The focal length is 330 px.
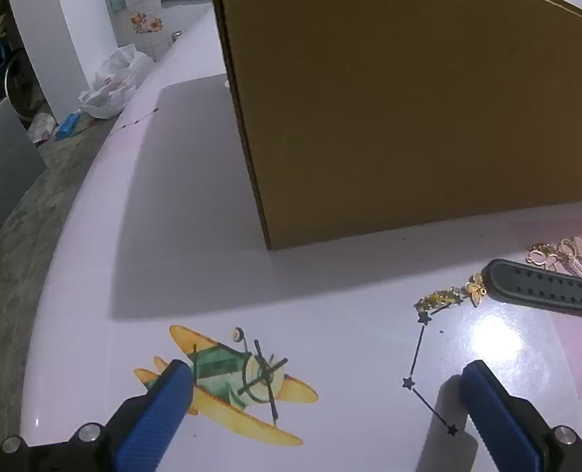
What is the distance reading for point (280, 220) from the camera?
12.7 centimetres

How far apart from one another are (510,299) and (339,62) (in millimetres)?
117

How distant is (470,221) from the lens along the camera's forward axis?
0.474ft

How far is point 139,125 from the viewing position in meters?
0.230

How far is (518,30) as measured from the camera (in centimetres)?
6.6

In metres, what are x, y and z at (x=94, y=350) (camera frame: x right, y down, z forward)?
(-0.089, 0.048, 0.120)

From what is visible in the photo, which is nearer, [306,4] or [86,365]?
[306,4]

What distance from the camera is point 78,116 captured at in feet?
4.254

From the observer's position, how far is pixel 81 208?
0.179 m

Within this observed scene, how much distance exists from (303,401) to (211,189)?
117 mm

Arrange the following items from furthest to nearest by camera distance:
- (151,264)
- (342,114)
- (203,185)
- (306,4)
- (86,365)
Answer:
(203,185)
(151,264)
(86,365)
(342,114)
(306,4)

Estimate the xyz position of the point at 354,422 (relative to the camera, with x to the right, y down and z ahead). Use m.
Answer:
(0.021, 0.063, 0.096)

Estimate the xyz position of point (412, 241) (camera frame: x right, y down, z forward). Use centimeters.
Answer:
(5.5, 0.2, 14.0)

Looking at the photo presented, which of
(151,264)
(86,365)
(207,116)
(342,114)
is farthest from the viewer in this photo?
(207,116)

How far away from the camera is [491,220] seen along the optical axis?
0.473 feet

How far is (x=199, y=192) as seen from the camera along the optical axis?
0.171 meters

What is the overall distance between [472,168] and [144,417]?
0.144 meters

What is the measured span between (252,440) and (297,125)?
0.339 feet

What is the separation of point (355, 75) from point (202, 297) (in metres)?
0.102

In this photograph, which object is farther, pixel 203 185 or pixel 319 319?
pixel 203 185

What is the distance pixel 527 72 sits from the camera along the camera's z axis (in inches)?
3.06

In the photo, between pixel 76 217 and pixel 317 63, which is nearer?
pixel 317 63

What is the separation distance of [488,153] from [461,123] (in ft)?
0.080
